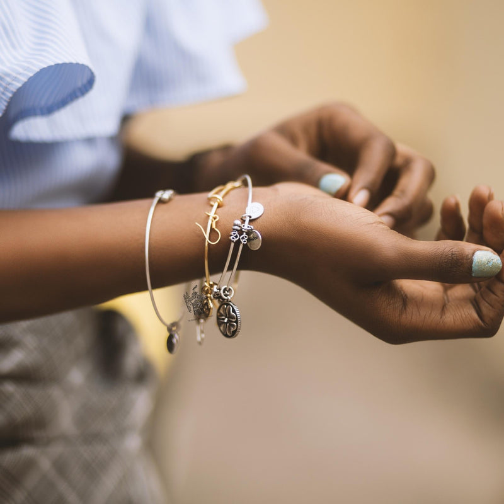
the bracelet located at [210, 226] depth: 327 mm.
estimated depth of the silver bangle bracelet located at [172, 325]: 351 mm.
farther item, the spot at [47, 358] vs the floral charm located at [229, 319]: The spot at [47, 358].
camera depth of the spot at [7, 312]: 330 mm.
